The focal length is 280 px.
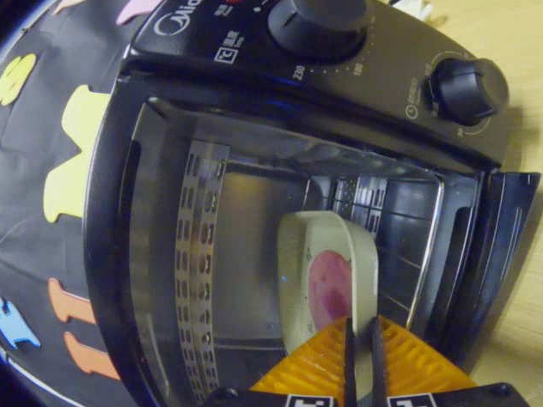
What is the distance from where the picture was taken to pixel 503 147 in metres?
0.10

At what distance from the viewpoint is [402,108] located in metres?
0.09

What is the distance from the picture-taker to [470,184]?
0.12 metres

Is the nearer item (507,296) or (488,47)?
(507,296)

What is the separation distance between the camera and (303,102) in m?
0.09

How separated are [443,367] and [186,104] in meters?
0.14

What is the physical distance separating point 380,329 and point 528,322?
0.08 metres

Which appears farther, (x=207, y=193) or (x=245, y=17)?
(x=207, y=193)

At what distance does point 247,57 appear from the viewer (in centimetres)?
7.7

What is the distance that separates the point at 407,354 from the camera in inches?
3.43

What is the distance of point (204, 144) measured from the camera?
17.8cm

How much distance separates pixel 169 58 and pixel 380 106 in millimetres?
76

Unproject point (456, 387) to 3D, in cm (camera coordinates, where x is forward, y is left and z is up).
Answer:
(5.5, -5.3, -6.9)

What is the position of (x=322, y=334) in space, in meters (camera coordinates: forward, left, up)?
(0.119, -0.021, -0.072)

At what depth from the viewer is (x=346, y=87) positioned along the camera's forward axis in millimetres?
85

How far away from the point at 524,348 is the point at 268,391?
0.14 metres

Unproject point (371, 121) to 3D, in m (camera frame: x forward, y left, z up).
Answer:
(0.092, -0.035, 0.034)

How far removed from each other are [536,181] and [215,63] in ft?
0.47

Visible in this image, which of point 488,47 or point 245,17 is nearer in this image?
point 245,17

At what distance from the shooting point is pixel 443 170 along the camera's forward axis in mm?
115
